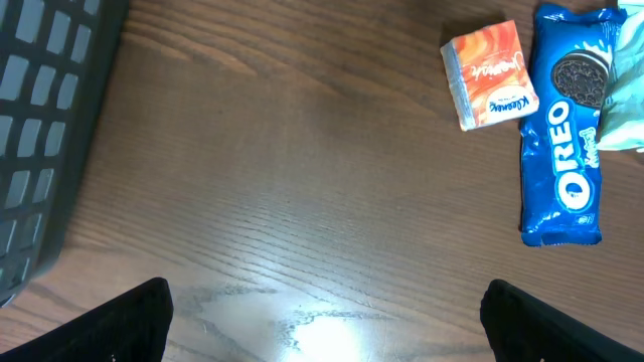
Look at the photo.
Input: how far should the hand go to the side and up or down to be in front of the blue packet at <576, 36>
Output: right 192 millimetres; up 63 millimetres
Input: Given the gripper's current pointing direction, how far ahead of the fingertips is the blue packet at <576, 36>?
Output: 200 millimetres
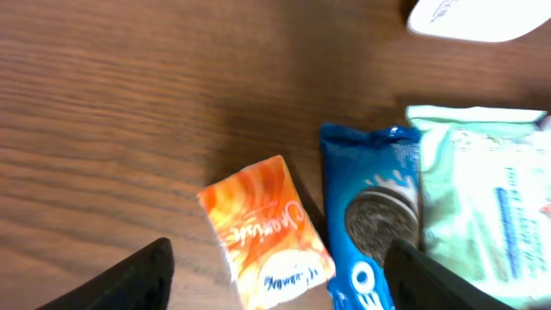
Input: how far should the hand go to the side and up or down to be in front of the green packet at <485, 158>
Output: right 114 millimetres; up 5 millimetres
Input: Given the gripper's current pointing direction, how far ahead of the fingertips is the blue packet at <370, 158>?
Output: 74 millimetres
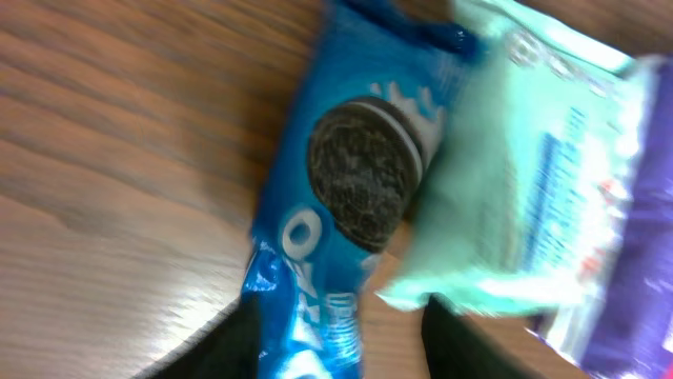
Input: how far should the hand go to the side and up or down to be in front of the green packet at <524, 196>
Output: right 61 millimetres; up 22 millimetres
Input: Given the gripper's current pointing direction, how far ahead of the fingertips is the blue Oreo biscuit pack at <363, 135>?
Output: 28 millimetres
